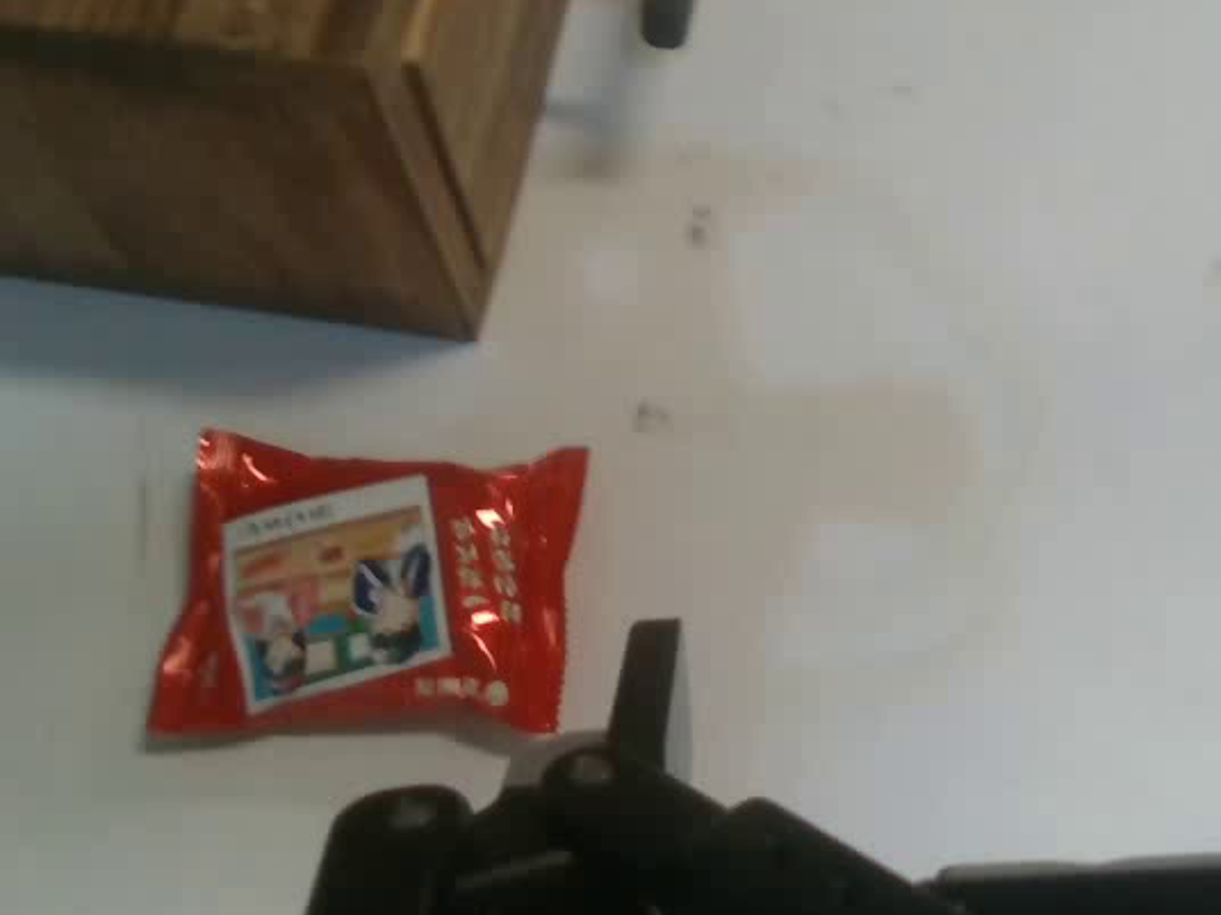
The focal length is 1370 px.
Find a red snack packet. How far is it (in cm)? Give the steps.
Position in the image: (361, 590)
Opposite edges: (190, 582), (563, 601)
Apparent span = sqrt((563 - 190)^2 + (601 - 582)^2) = 373 px
Actual span: about 10.5 cm
Depth = focal length * actual span / apparent span = 1370 * 10.5 / 373 = 38.6 cm
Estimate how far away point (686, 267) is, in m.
0.45
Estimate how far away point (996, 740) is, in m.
0.39
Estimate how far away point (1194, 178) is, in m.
0.47
